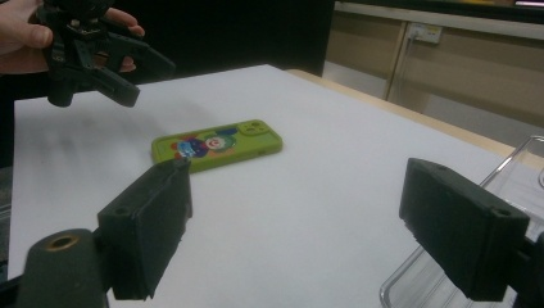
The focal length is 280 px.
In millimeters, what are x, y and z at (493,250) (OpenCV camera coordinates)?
(53, 23, 66)

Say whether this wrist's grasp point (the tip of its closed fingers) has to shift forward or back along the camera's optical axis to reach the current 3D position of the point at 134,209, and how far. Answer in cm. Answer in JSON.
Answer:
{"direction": "back", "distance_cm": 5.0}

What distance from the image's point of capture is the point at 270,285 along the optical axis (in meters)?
0.20

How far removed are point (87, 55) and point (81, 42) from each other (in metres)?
0.02

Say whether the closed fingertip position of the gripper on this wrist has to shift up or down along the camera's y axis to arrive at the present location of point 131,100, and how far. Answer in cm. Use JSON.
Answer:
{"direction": "up", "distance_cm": 6.1}

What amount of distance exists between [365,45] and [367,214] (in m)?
1.78

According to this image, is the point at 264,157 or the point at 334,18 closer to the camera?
the point at 264,157

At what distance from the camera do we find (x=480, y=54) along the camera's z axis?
4.424 ft

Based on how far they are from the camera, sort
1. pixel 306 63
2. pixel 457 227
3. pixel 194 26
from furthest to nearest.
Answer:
pixel 306 63 → pixel 194 26 → pixel 457 227

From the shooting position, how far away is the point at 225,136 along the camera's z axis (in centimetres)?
35.9

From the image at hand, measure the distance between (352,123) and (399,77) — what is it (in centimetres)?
148.0

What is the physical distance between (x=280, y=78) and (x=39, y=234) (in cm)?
49.3

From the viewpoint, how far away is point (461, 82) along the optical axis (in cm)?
145.8

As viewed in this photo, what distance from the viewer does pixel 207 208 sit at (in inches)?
10.29

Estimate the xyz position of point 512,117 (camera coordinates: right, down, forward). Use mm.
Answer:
(1171, -180, 1347)

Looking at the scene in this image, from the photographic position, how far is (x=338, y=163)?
33.9cm

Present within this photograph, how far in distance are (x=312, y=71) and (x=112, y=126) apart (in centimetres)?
133.5

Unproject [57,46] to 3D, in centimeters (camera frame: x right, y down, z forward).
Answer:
(-21.1, -10.6, 27.2)

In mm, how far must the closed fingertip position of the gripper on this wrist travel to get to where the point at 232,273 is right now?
129

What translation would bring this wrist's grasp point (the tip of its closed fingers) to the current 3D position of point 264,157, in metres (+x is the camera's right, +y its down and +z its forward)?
(-0.018, -0.003, 0.231)

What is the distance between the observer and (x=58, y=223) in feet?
0.78

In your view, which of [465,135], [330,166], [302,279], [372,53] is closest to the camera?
[302,279]

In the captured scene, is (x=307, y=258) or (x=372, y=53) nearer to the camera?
(x=307, y=258)

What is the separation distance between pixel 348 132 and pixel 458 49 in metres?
1.40

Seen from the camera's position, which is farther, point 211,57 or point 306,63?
point 306,63

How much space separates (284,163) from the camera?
1.093ft

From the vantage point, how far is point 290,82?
59.0 cm
